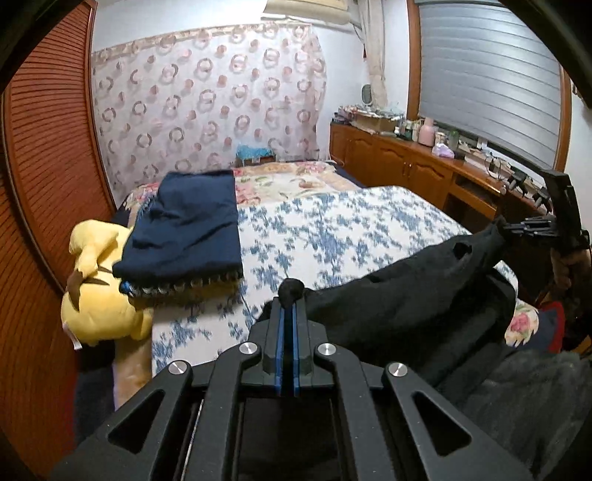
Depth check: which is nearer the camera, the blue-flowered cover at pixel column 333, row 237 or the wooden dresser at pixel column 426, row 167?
the blue-flowered cover
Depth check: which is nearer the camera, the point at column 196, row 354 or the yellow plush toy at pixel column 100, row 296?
the point at column 196, row 354
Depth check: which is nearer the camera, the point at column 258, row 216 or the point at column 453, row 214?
the point at column 258, row 216
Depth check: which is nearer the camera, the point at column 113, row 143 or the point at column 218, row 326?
the point at column 218, row 326
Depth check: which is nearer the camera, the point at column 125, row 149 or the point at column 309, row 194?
the point at column 309, row 194
